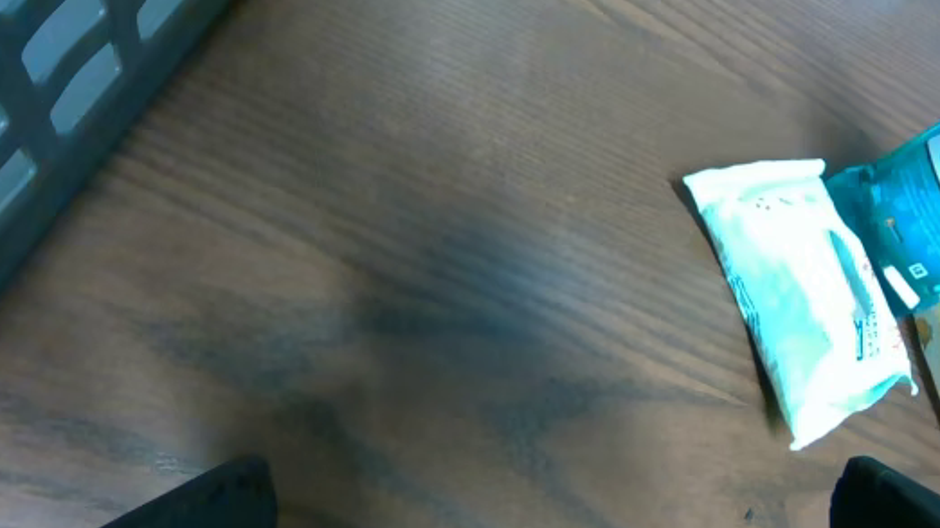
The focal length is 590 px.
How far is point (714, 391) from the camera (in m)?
0.242
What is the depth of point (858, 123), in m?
0.344
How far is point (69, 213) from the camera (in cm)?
17.2
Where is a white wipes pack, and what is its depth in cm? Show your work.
Position in the image: (795, 264)
Edge pixels: (754, 163), (854, 412)
Span in pixels = sqrt((854 - 754)^2 + (412 - 163)^2) = 268 px
Physical span ≈ 11.5 cm
Distance = focal length * physical span / span in pixels = 590 * 11.5 / 268 = 25.3 cm
